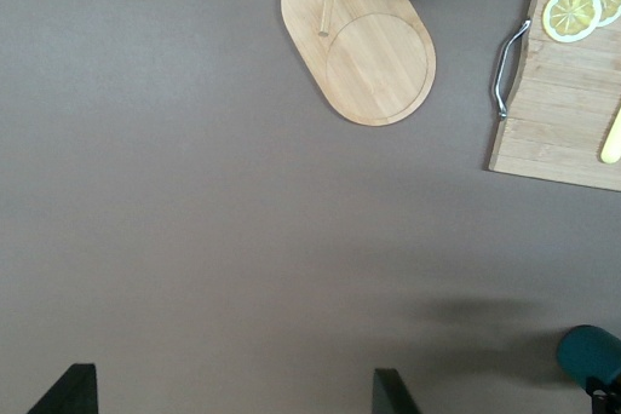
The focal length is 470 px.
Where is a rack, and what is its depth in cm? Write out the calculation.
Pixel: (364, 41)
Opposite edges: (293, 39), (411, 3)
Size in pixels = sqrt((411 - 293)**2 + (39 - 3)**2) = 123 px
Actual size ~ 14.0 cm
Depth = focal length * actual size / size in pixels = 470 * 14.0 / 123 = 53.5 cm
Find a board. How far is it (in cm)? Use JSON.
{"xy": [570, 115], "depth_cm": 55.0}
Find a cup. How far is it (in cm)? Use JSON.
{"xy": [601, 357], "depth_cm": 55.9}
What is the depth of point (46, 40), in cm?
56.0
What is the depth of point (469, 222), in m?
0.596
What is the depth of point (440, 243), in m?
0.603
